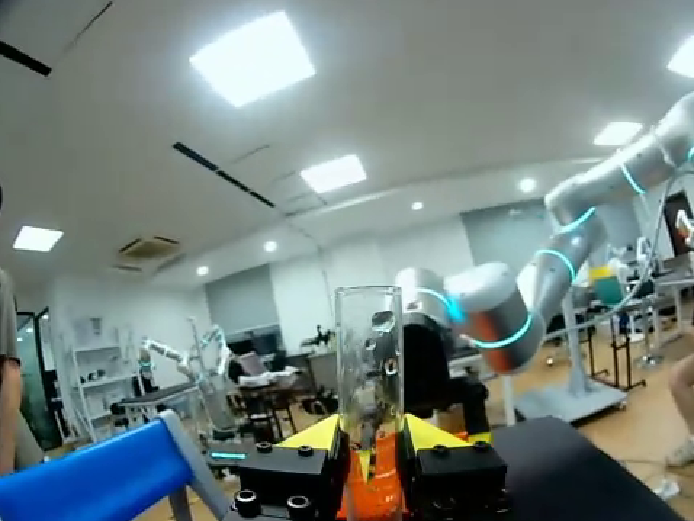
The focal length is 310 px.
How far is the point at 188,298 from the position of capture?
567.3 centimetres

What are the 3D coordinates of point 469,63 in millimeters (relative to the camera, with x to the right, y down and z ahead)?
(835, -1471, 1776)

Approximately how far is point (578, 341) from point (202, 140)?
3282 millimetres

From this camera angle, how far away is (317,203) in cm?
394.9

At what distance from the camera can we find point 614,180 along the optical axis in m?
0.417

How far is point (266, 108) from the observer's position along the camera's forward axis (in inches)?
77.38

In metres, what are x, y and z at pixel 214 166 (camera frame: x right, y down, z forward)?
(-1.173, -0.861, 2.472)

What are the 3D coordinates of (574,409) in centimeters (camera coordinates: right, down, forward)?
(157.4, 98.9, 151.9)

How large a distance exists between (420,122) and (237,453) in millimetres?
3261

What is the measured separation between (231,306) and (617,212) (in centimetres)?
816.9

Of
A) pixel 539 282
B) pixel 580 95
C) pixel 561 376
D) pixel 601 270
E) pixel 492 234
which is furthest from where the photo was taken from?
pixel 492 234

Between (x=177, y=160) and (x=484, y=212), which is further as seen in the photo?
(x=484, y=212)

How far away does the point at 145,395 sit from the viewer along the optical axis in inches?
101.69

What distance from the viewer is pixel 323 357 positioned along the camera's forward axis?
387.0 cm

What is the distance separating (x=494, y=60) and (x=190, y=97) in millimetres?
2076

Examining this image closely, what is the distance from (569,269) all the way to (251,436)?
2595 mm

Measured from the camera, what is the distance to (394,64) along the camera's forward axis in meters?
1.774

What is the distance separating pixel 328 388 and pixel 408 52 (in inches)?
146.71

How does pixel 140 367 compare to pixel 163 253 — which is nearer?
pixel 140 367

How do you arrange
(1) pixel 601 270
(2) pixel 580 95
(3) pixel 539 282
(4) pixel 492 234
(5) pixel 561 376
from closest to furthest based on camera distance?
(3) pixel 539 282, (2) pixel 580 95, (5) pixel 561 376, (1) pixel 601 270, (4) pixel 492 234

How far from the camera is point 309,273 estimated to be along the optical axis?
218.89 inches

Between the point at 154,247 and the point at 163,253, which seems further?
the point at 163,253

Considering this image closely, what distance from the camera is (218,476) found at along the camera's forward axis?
77.06 inches
